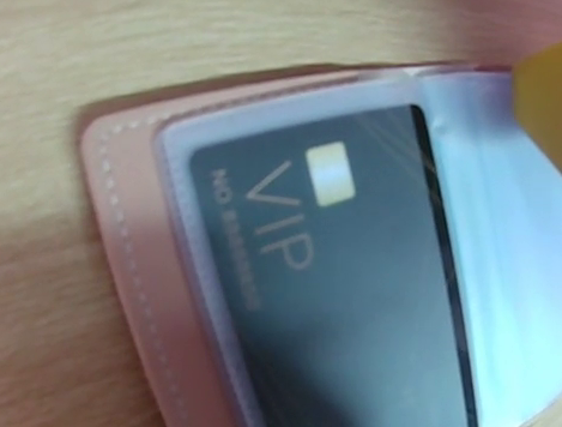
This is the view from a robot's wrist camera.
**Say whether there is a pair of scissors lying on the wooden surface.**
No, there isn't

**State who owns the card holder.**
Can't tell from the photo

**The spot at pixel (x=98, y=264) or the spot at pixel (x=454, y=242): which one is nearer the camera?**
The spot at pixel (x=98, y=264).

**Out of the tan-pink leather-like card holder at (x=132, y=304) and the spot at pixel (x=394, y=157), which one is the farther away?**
The spot at pixel (x=394, y=157).

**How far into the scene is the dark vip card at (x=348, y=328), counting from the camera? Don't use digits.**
Ninety-eight millimetres.

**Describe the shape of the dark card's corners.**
Rounded

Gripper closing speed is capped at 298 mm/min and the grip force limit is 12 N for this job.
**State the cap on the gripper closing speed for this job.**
The gripper closing speed is capped at 298 mm/min.

